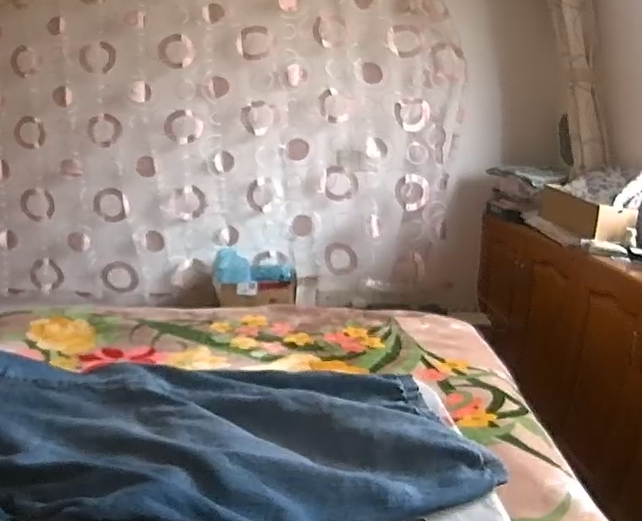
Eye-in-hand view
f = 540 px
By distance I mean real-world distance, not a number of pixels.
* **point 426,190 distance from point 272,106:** 0.71 m
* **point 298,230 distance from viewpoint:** 2.22 m
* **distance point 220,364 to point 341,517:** 0.92 m
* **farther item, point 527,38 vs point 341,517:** Point 527,38
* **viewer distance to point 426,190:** 2.22 m
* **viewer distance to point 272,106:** 2.09 m
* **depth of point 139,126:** 2.02 m
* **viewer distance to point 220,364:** 1.22 m
